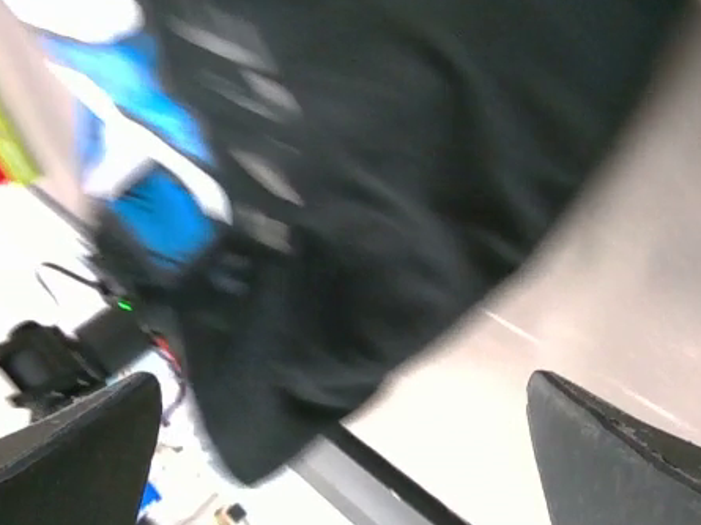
Estimate the camera's range to point [142, 235]. Answer in a sentence. Answer: The distance between the camera and point [142, 235] comes out to 281 millimeters.
Quick check: how far is point [531, 314] from the black shirt seen at [374, 153]? Answer in a sentence. Answer: The real-world distance between point [531, 314] and the black shirt seen at [374, 153] is approximately 74 millimeters.
Going by depth from the camera, is point [547, 478] the nearer one relative to point [191, 26]? (yes/no) Answer: Yes
